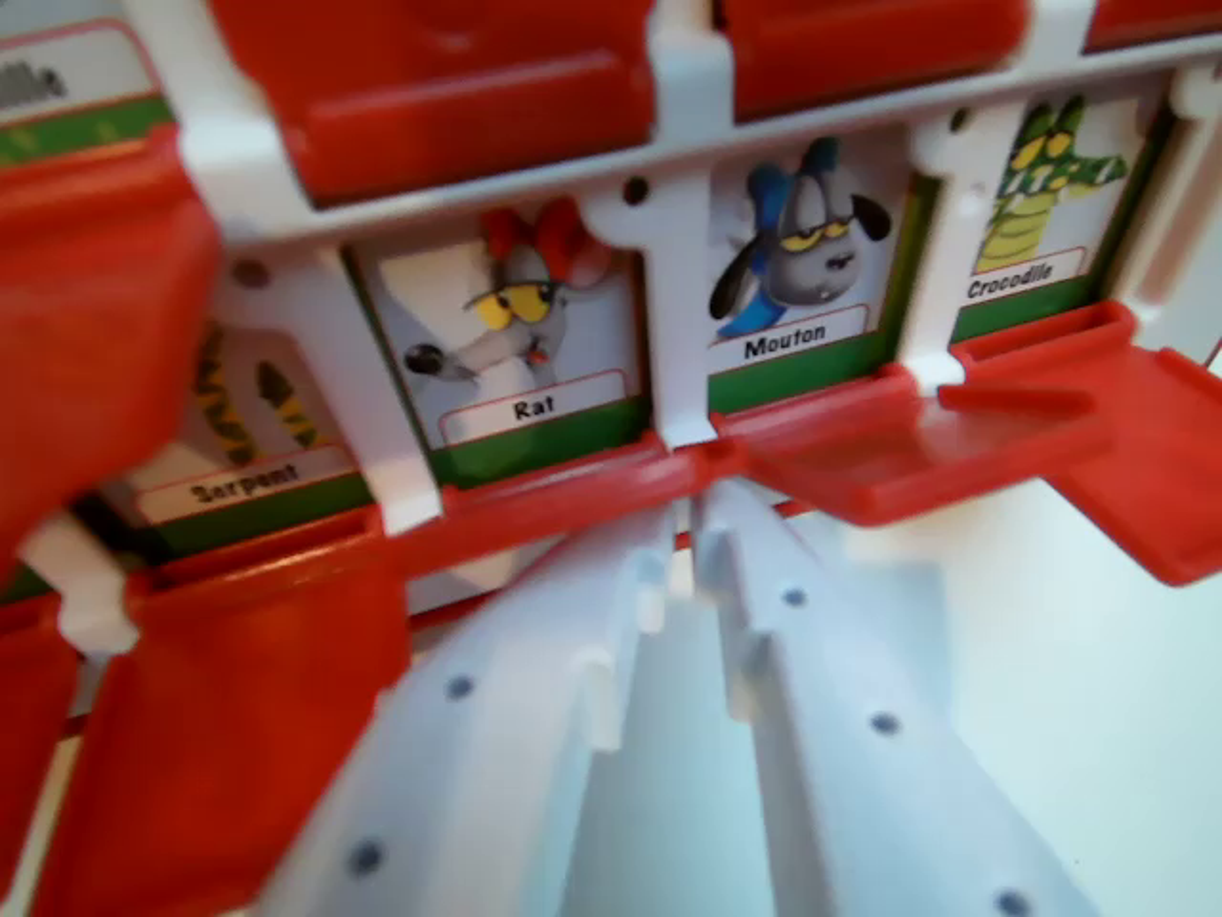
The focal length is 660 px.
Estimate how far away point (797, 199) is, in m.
0.067
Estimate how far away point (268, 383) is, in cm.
6.3
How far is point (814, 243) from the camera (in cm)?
7.1
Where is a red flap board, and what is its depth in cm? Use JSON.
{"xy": [392, 94], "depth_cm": 4.2}
